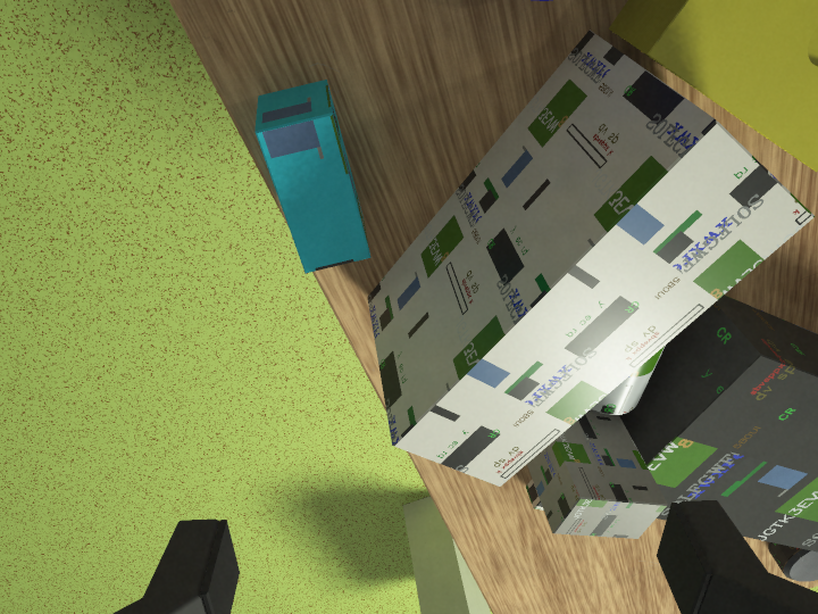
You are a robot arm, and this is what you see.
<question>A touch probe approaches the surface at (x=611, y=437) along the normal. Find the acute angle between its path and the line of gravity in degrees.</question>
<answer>90°</answer>
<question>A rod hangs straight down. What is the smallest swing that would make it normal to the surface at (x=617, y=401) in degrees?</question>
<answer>6°</answer>
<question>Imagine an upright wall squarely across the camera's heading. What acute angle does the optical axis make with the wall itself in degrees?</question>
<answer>39°</answer>
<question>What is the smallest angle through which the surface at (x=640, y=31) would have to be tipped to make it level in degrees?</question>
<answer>90°</answer>
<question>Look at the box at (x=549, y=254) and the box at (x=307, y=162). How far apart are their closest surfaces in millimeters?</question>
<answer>36 mm</answer>
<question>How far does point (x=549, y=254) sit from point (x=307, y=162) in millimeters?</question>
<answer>116 mm</answer>
